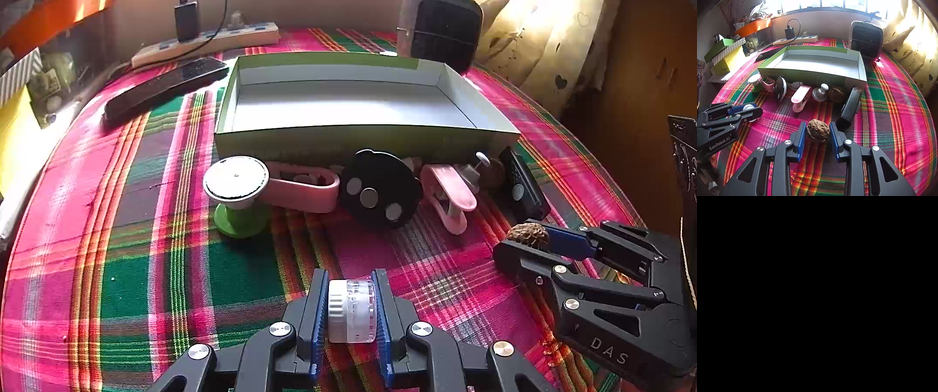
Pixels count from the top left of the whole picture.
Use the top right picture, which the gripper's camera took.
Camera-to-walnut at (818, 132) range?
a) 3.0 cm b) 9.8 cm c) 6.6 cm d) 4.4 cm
b) 9.8 cm
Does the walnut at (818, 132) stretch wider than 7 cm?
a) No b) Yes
a) No
